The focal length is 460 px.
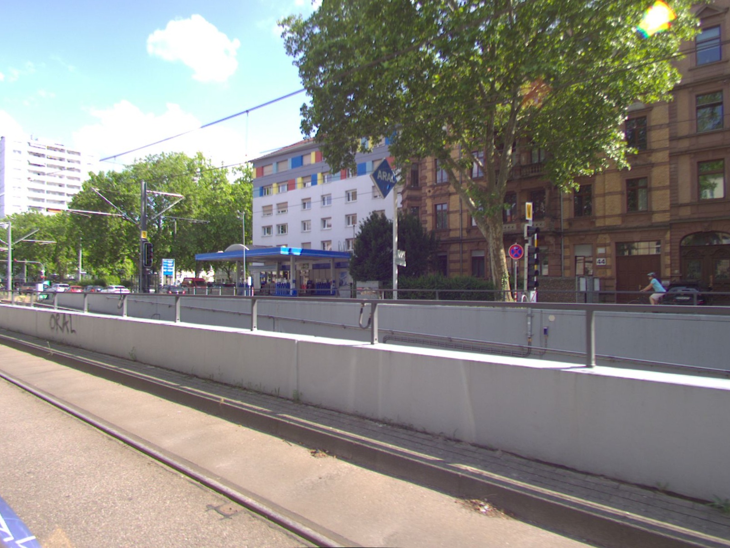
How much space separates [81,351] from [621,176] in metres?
29.1

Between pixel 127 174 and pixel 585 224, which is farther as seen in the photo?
pixel 127 174

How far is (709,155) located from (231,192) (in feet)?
201

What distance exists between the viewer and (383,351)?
14.2 meters

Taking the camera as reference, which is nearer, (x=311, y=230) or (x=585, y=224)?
(x=585, y=224)

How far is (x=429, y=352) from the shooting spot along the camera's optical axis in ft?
43.1

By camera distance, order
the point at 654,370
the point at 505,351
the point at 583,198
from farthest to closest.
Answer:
the point at 583,198 > the point at 505,351 > the point at 654,370

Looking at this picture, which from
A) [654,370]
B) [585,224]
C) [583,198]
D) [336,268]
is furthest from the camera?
[336,268]

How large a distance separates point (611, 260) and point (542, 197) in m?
5.81

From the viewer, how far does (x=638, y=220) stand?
27.3 meters

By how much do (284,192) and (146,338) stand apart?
56.0 m

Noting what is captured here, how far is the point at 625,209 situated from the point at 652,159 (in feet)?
9.85

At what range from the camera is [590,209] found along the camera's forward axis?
34247mm

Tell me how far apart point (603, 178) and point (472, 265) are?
400 inches

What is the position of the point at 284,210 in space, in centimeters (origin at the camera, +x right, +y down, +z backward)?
(-1105, -837, -6164)

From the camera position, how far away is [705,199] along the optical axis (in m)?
25.6

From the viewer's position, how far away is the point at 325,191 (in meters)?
56.4

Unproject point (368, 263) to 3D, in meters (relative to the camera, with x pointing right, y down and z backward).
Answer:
(0.23, -0.68, -31.65)

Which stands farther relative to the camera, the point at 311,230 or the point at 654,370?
the point at 311,230

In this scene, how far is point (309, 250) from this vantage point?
192 feet

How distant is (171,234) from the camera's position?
77.8 metres

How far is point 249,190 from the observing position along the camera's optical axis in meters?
73.0

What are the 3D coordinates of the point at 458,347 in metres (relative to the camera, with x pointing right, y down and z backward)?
(2.56, 1.97, -12.59)
